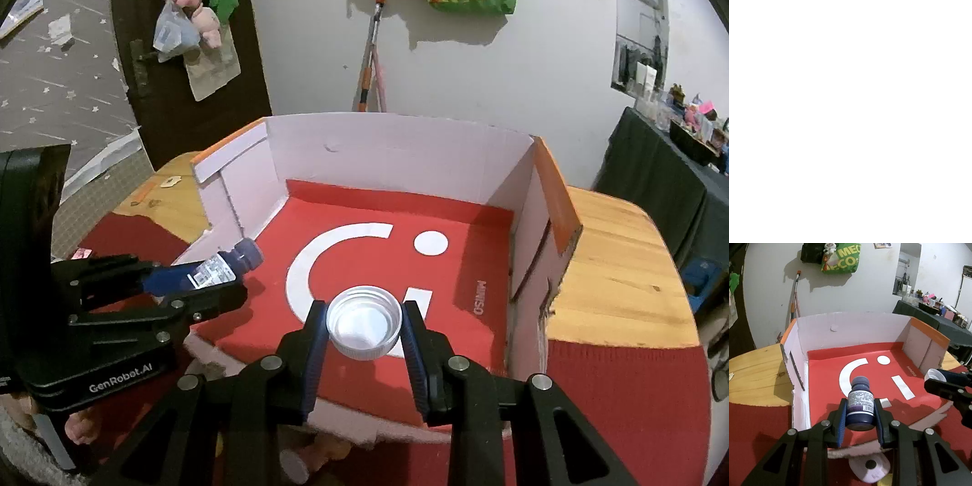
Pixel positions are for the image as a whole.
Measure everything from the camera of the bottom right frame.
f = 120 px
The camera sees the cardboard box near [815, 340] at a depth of 238 millimetres.
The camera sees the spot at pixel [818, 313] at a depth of 1127 millimetres.
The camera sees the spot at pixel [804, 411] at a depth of 166 millimetres.
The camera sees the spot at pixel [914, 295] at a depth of 1016 millimetres.
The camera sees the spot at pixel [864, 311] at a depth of 1208 millimetres.
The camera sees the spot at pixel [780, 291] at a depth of 852 millimetres.
